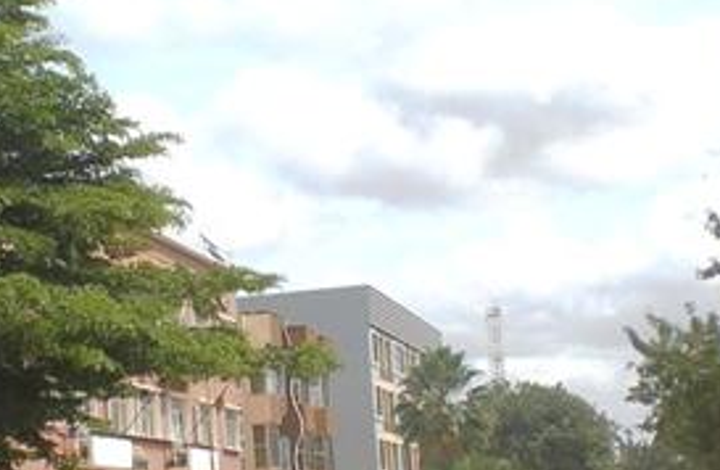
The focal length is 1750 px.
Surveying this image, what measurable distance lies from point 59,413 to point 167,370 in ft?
6.82

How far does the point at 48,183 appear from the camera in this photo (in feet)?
78.2

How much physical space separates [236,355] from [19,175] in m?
3.79

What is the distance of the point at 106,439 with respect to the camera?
169 ft

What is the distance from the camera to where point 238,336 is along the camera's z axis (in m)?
24.6

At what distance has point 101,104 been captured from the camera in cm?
2386

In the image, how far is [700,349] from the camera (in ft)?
148

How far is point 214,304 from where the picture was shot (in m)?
25.2

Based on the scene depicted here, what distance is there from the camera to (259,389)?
7424cm

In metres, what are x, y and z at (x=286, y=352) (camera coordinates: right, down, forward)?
(-1.06, 1.68, 25.01)

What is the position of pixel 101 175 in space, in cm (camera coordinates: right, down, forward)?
(-359, -83, 2428)

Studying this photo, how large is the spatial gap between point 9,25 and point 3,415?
16.8 feet

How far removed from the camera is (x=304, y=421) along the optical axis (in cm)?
7915

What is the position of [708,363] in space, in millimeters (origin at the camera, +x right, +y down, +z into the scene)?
(8746, 3231, 44588)

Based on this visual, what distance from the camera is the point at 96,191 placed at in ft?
75.5
